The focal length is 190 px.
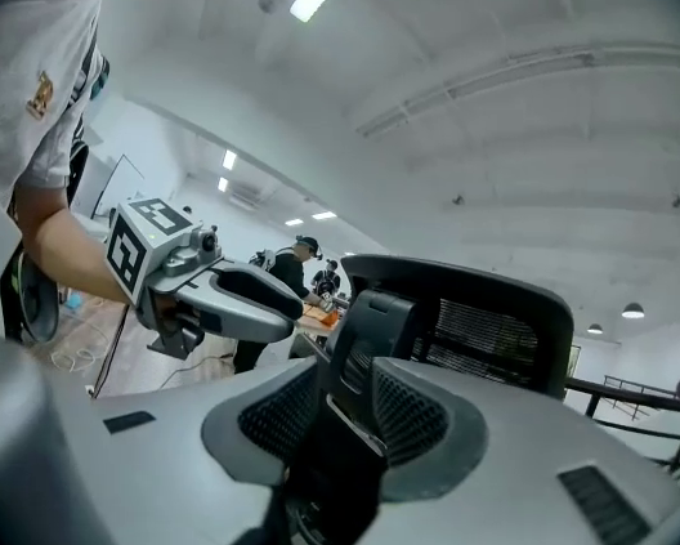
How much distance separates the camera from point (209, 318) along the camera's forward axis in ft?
0.486

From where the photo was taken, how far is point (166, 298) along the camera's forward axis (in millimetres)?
140

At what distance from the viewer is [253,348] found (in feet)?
6.658

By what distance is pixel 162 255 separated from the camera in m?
0.142

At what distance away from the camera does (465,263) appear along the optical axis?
594.9 centimetres

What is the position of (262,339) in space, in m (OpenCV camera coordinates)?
(-0.066, 0.057, 0.155)

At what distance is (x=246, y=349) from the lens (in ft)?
6.605

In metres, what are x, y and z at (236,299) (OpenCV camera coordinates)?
(-0.091, 0.025, 0.159)

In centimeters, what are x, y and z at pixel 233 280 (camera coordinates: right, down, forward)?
(-12.5, 1.0, 21.2)

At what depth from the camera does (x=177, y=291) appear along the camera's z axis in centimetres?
13.8

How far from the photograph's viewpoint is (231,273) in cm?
20.8

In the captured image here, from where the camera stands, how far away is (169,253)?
5.89 inches
